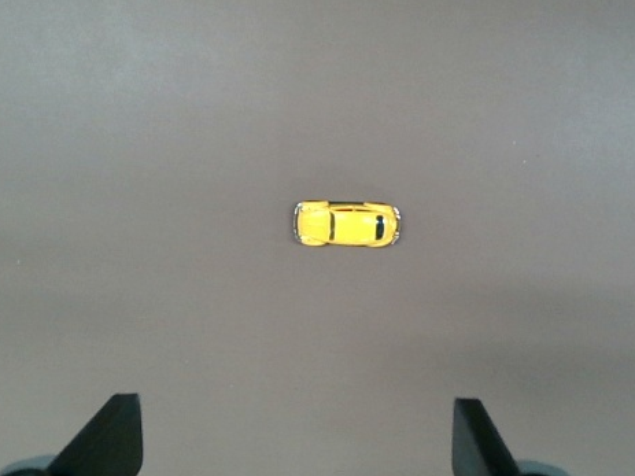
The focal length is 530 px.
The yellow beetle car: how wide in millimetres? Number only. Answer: 45
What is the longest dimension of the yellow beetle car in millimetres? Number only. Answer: 111
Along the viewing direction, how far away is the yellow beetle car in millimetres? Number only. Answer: 551
